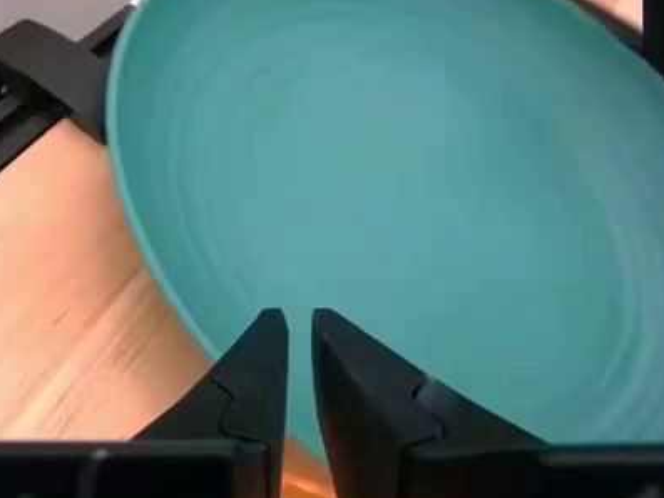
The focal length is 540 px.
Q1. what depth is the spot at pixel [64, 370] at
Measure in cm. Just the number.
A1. 14.4

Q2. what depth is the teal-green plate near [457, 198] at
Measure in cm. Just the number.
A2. 22.9

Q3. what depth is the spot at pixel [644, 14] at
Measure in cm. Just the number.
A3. 25.4

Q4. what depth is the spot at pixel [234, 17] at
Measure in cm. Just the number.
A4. 19.5

